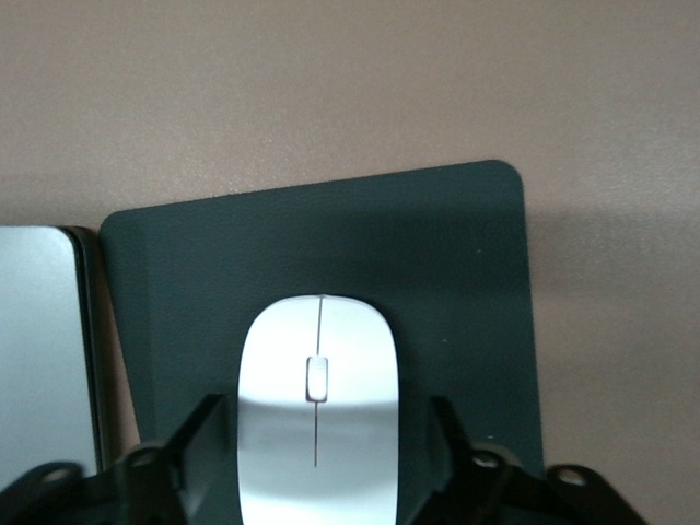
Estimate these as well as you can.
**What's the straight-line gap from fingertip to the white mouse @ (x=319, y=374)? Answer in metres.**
0.031 metres

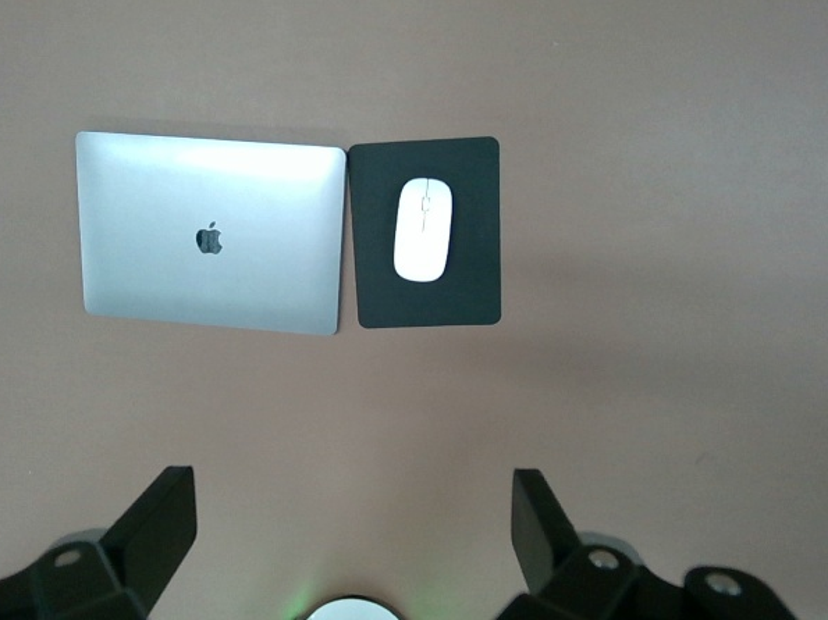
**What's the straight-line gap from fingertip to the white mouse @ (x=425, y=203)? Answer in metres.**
0.447 metres

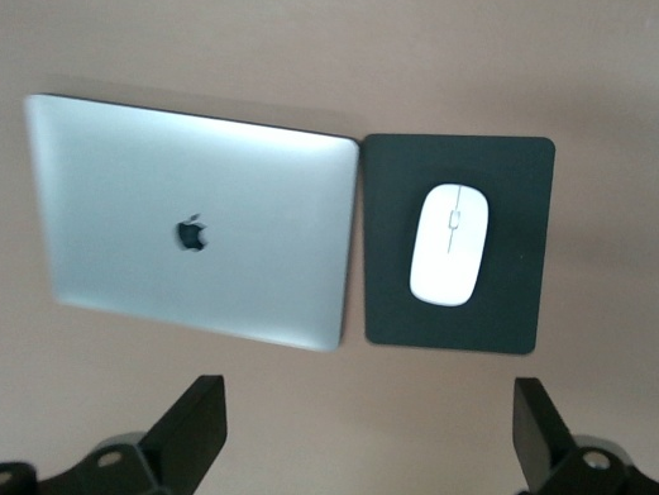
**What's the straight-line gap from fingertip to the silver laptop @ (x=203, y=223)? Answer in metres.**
0.341 metres

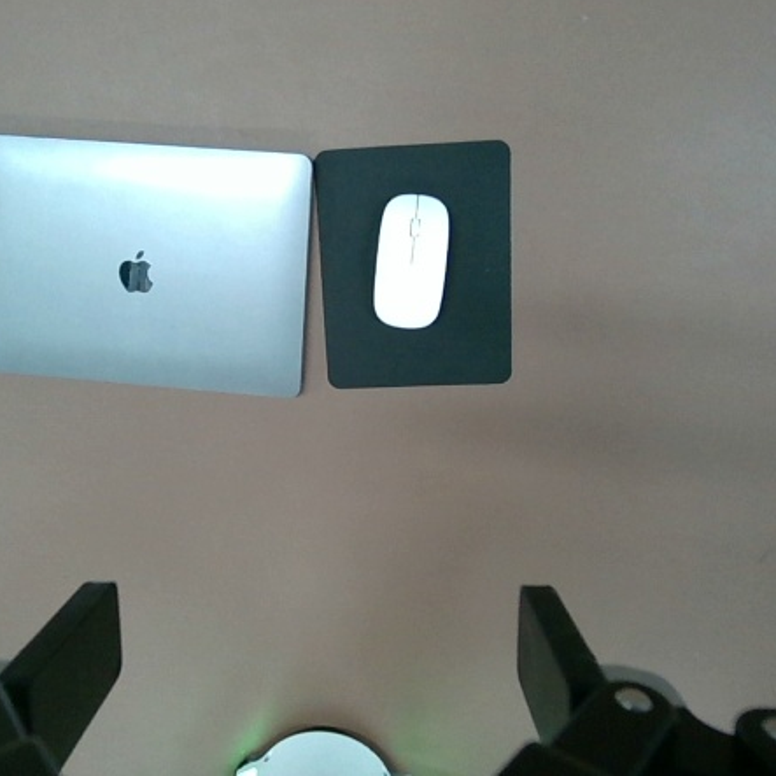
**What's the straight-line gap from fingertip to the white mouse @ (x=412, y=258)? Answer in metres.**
0.435 metres

